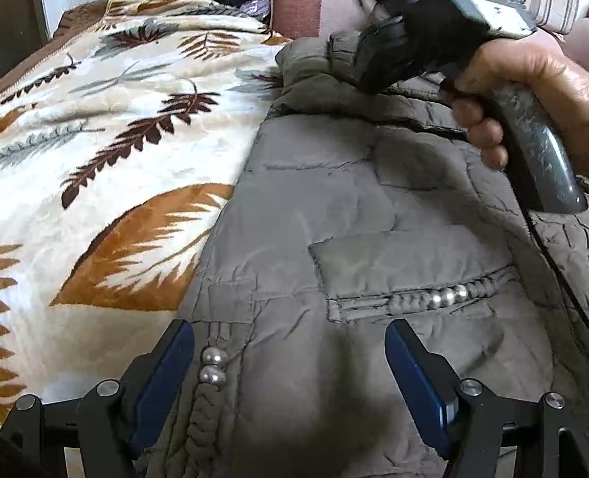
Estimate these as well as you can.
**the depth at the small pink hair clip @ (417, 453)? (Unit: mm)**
No small pink hair clip in view, so I can't say.

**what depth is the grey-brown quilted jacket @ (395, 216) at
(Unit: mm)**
roughly 203 mm

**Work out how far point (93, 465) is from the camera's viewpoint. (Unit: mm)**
roughly 43 mm

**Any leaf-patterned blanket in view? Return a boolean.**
true

